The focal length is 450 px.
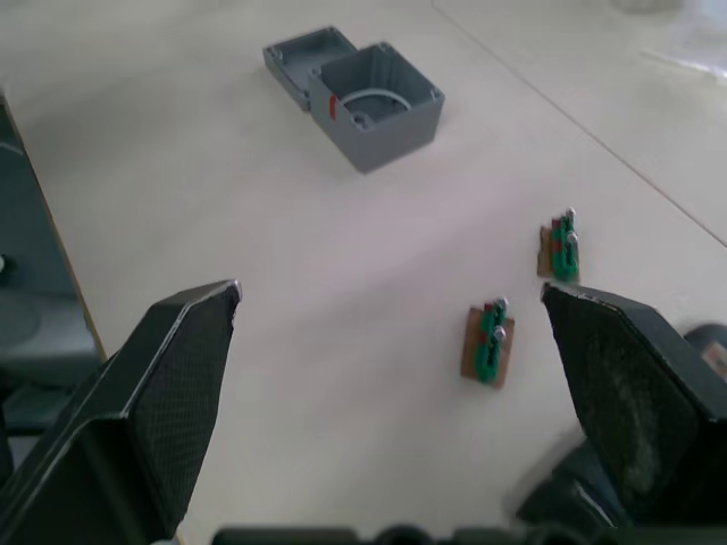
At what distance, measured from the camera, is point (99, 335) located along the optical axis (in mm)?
257

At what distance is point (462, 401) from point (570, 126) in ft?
0.777

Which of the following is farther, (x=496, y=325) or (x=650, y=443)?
(x=496, y=325)

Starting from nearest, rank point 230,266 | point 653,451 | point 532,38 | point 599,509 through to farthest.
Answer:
1. point 653,451
2. point 599,509
3. point 230,266
4. point 532,38

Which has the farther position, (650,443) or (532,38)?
(532,38)

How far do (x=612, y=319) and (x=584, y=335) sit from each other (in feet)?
0.035

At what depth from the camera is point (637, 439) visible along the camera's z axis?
0.229 ft

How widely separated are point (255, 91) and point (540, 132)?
22.7 cm

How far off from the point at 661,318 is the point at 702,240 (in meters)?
0.280

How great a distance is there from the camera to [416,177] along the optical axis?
1.044ft

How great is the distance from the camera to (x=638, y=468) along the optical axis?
0.229 ft

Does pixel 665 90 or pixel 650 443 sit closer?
pixel 650 443

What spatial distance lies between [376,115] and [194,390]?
1.007 feet

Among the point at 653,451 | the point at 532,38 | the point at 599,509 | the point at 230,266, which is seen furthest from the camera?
the point at 532,38

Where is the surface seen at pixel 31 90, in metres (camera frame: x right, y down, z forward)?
(-0.271, -0.146, 0.358)

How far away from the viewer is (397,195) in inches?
12.22

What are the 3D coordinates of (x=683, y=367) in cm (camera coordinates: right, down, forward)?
(4.6, 1.4, 6.4)

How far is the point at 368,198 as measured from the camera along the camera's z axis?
310 millimetres

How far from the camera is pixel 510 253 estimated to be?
0.286 meters

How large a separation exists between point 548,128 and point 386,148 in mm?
132

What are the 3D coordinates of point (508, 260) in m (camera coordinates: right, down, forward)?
(0.091, -0.006, 0.283)

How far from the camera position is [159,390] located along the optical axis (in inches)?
2.58

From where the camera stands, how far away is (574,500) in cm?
19.8
